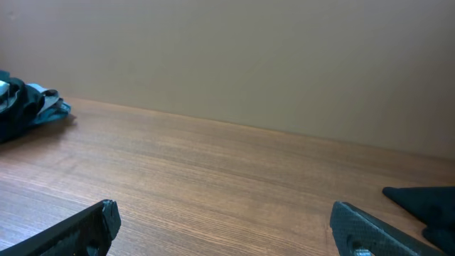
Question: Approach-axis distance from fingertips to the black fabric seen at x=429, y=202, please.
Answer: 21.3 centimetres

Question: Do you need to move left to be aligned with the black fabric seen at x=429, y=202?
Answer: no

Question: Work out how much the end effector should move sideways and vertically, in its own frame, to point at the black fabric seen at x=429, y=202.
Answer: right: 32.3 centimetres; down: 18.9 centimetres

